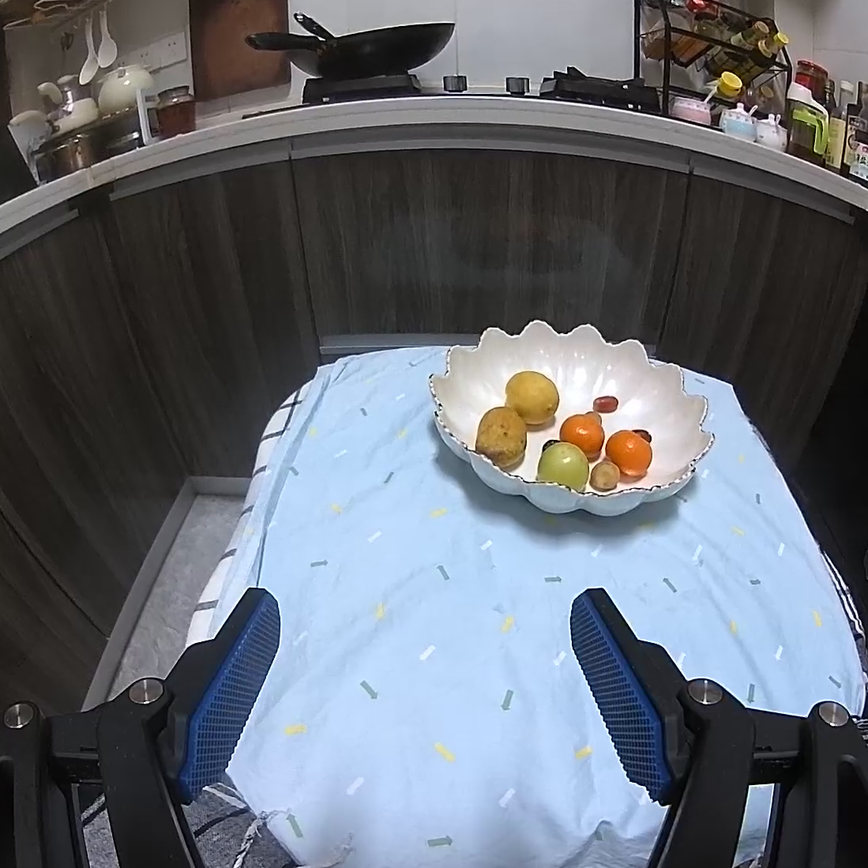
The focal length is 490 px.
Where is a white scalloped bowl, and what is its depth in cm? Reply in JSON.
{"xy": [656, 398], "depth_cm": 48.9}
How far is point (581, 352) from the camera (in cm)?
54.0
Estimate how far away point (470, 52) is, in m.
0.818
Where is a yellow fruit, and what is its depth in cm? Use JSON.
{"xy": [531, 398], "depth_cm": 47.1}
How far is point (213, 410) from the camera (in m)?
0.909
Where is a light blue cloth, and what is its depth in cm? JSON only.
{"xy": [471, 643], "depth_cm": 33.2}
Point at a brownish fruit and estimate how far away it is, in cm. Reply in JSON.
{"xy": [500, 437], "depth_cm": 43.9}
